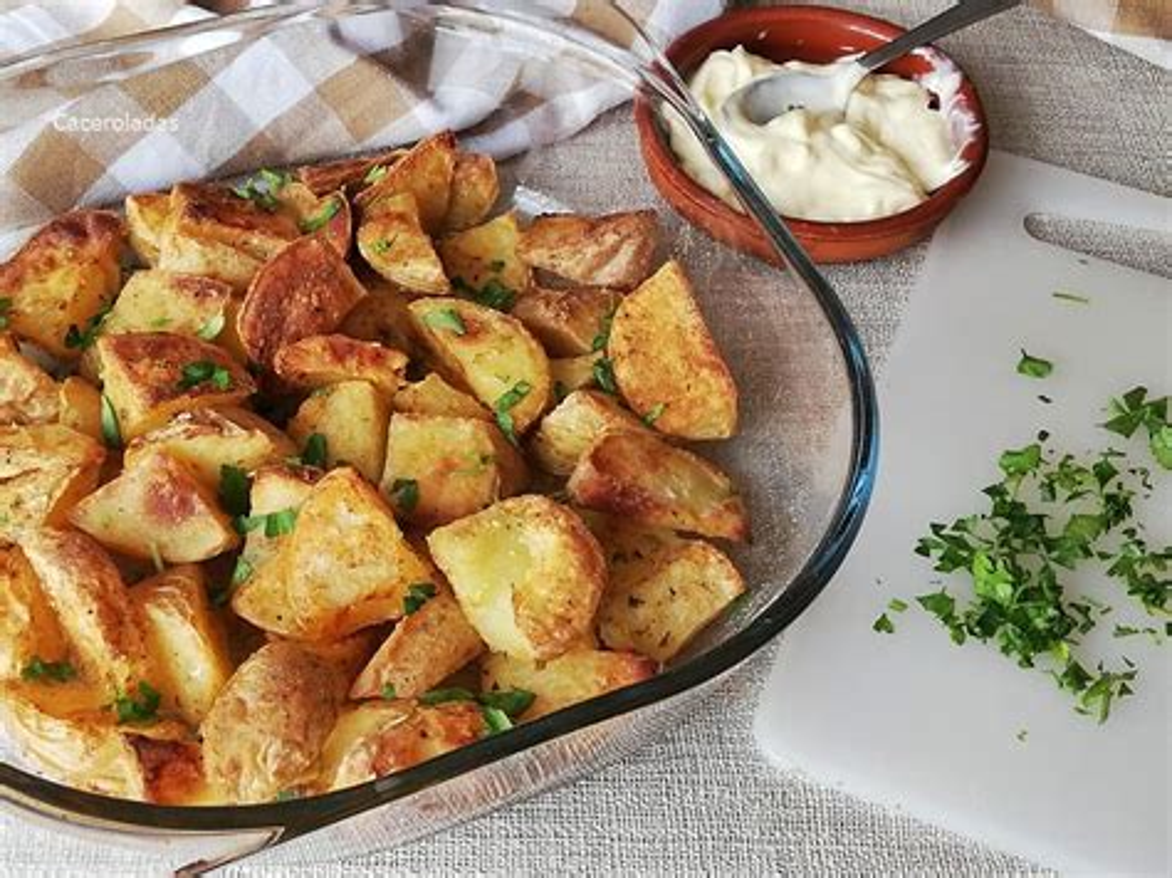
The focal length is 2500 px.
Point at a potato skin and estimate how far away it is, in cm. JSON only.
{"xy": [658, 485], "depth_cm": 62.5}
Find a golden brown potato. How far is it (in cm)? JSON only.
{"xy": [335, 567], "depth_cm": 59.8}
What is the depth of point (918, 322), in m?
0.745
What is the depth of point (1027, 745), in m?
0.648
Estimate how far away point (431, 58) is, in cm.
73.9
